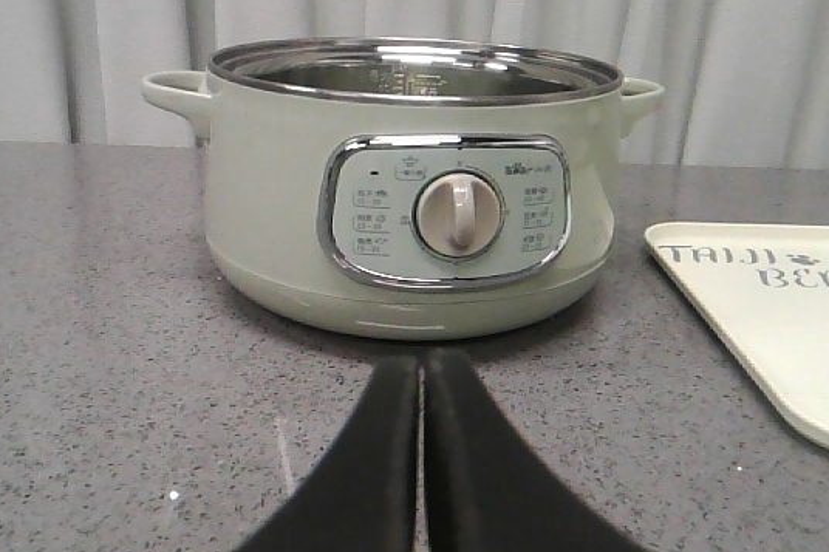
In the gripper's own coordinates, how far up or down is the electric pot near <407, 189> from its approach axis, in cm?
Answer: The gripper should go 5 cm down.
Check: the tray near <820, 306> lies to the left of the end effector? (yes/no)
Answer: No.
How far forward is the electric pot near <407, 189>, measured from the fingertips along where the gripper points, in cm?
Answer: 22 cm ahead.
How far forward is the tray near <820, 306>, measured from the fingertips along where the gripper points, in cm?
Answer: 30 cm forward.
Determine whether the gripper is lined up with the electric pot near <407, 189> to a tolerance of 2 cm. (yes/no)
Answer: No.
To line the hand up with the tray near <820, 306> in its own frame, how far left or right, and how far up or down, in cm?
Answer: It's 25 cm right and 15 cm down.
